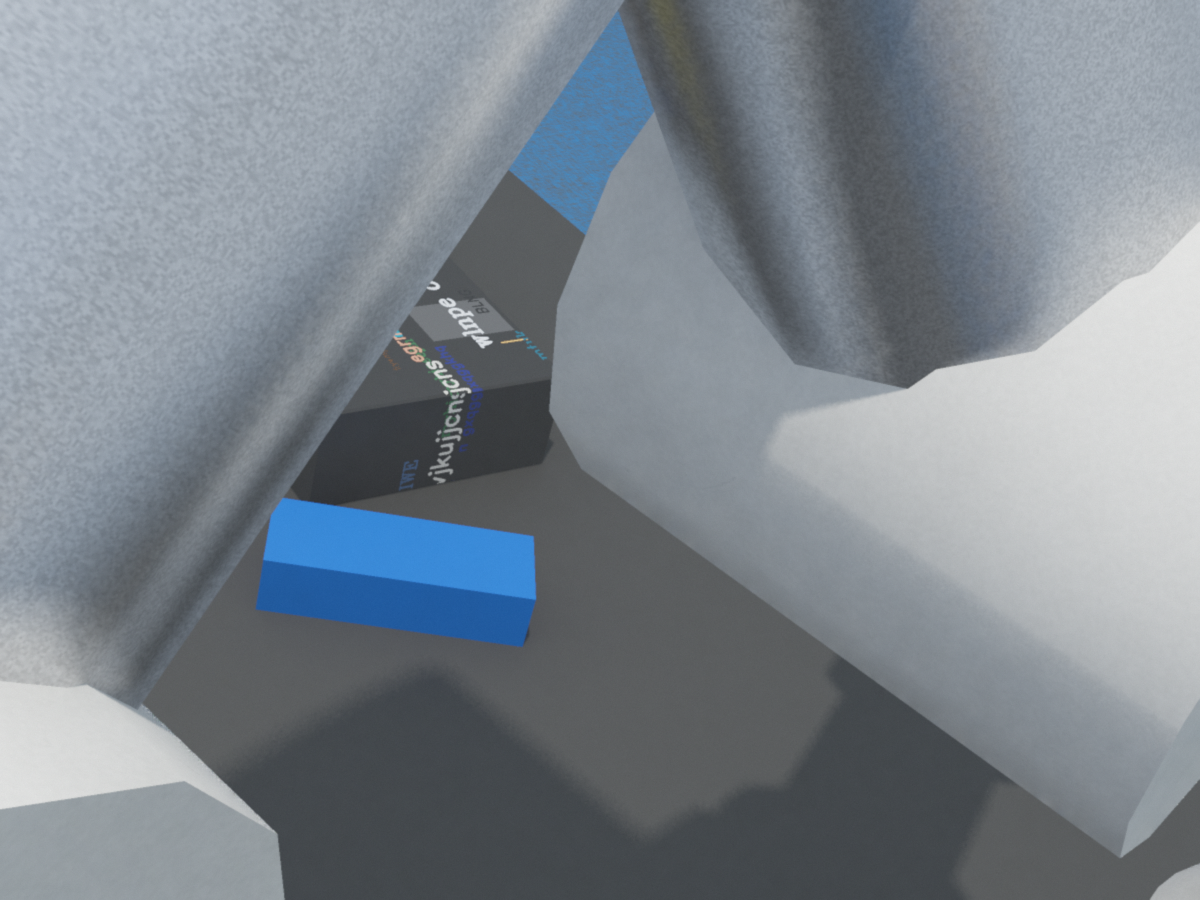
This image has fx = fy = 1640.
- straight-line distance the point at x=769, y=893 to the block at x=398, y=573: 139 millimeters
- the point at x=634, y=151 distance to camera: 212 millimeters
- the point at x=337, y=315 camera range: 142 millimeters
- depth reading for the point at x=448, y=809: 437 millimeters
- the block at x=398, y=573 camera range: 480 millimeters
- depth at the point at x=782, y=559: 213 millimeters
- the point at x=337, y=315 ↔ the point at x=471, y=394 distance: 393 millimeters
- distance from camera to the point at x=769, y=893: 439 millimeters
